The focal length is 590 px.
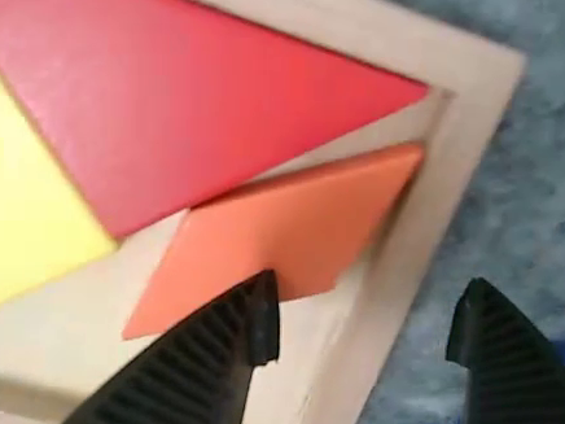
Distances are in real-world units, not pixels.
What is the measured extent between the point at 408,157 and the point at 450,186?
12mm

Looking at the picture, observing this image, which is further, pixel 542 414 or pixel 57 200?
pixel 57 200

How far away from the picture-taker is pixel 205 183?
118mm

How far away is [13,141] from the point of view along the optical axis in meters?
0.12

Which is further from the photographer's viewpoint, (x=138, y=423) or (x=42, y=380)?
(x=42, y=380)

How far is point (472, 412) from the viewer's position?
8.7 cm

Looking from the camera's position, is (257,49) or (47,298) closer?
(257,49)

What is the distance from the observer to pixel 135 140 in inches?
4.53

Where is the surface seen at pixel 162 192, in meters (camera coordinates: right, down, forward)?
(-0.024, -0.004, 0.119)

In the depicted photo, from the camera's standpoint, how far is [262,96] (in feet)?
0.36

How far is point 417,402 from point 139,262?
3.04 inches

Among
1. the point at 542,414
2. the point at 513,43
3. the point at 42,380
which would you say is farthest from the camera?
the point at 42,380

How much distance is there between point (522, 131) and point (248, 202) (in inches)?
2.32

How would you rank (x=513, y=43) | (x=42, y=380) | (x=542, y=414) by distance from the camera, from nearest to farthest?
(x=542, y=414)
(x=513, y=43)
(x=42, y=380)

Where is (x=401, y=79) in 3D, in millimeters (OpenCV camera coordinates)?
(22, -24, 107)

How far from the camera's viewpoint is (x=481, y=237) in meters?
0.13

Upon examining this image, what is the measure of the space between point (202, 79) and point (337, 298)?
5.9 centimetres

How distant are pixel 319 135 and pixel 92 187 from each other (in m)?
0.05

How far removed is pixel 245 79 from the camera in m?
0.11

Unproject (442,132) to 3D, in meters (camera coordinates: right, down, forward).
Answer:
(0.031, -0.016, 0.114)

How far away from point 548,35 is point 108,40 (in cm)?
8.4

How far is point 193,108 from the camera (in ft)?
0.37

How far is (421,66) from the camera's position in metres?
0.11
